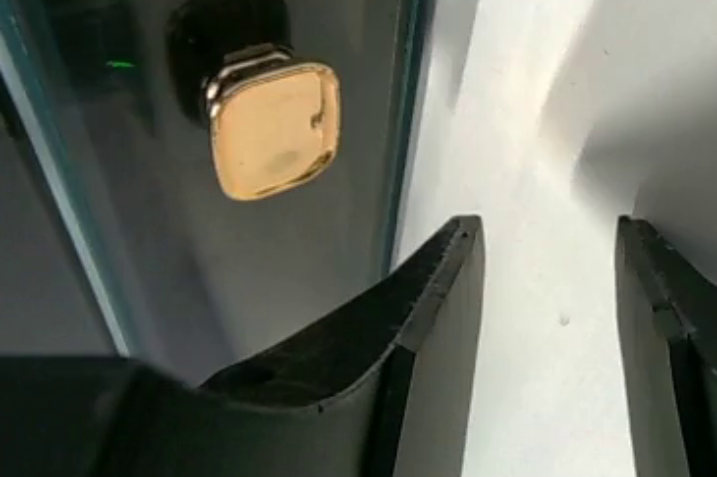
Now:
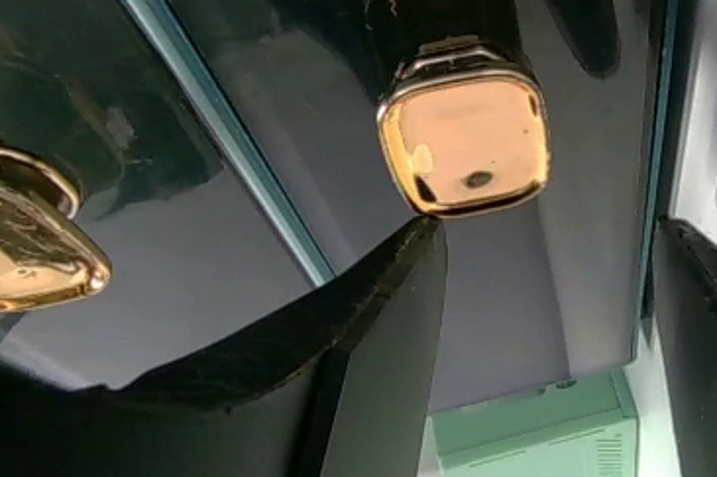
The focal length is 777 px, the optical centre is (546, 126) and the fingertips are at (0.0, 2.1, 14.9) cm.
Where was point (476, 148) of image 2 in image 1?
[284, 132]
